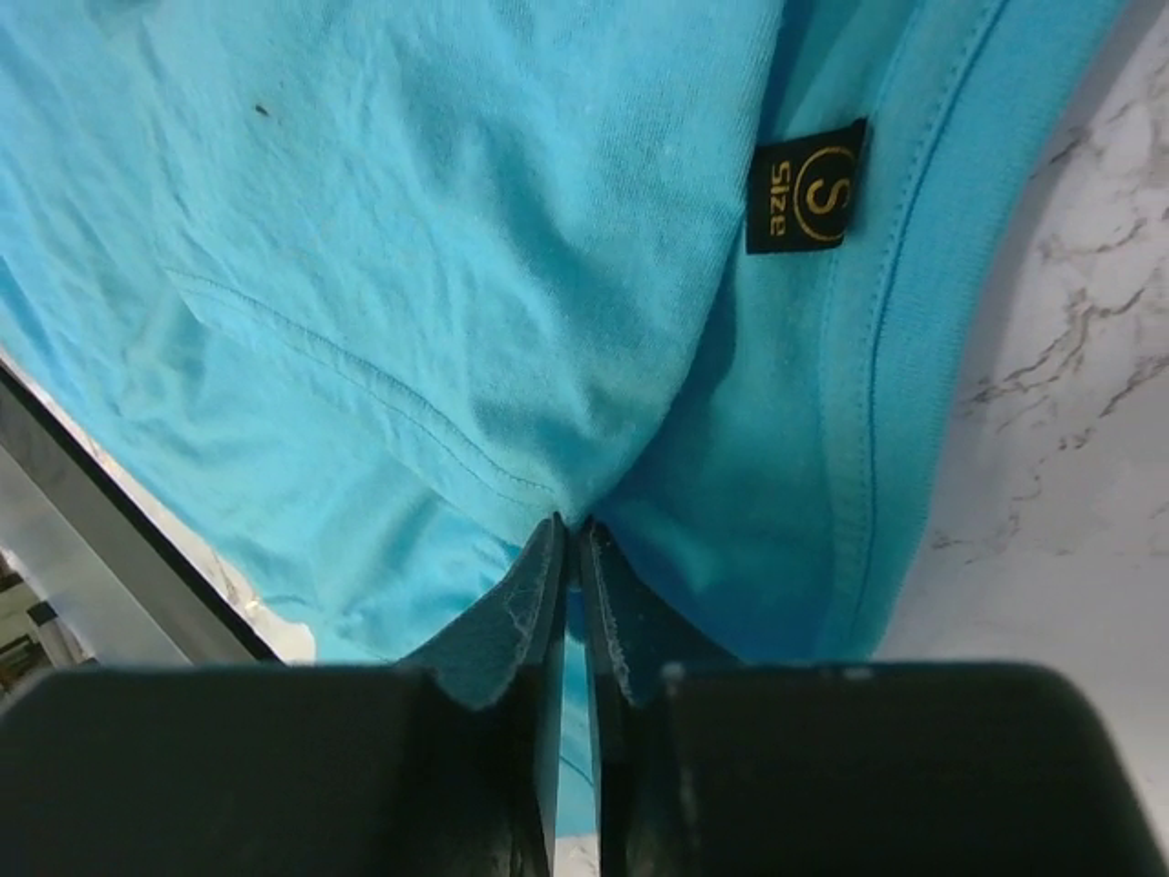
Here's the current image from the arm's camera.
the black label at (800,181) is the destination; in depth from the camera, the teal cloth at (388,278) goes closer
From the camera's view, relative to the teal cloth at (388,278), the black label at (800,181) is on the right.
